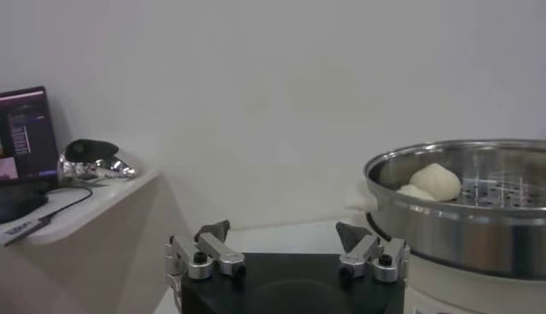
Input: Seen from the camera, which is farther off, point (27,56) or point (389,196)?
Output: Point (27,56) is further.
Input: Seen from the camera, which is farther off, point (434,274) or point (107,289)?
Output: Point (107,289) is further.
Input: Seen from the camera, which is farther off, point (429,113) or point (480,212)?
Output: Point (429,113) is further.
